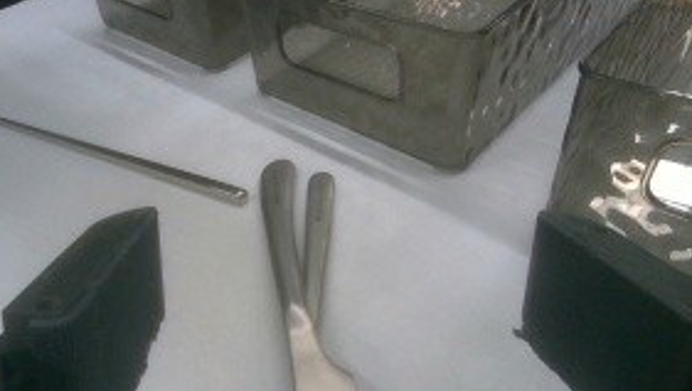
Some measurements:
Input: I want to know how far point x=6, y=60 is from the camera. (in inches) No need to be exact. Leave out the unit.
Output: 16
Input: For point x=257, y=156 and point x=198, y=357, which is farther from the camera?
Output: point x=257, y=156
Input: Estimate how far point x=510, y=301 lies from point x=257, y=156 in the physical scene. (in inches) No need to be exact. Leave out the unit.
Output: 6
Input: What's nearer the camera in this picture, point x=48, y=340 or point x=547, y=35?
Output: point x=48, y=340
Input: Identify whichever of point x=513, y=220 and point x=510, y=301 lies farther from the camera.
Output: point x=513, y=220
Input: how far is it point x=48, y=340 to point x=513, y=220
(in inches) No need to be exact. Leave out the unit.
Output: 9
